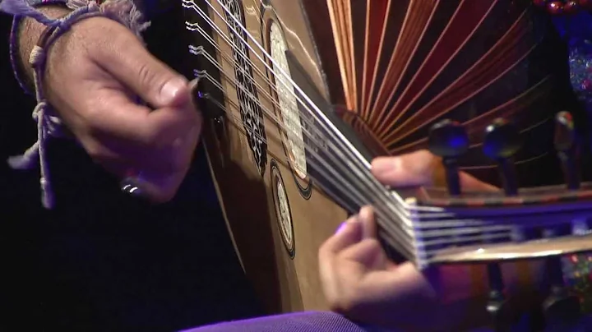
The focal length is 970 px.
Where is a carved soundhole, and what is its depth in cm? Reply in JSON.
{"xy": [288, 103], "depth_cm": 76.7}
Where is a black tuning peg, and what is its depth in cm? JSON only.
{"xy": [566, 148], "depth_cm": 57.9}
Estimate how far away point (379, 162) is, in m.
0.62
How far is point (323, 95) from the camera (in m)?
0.68
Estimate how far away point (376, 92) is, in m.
0.66
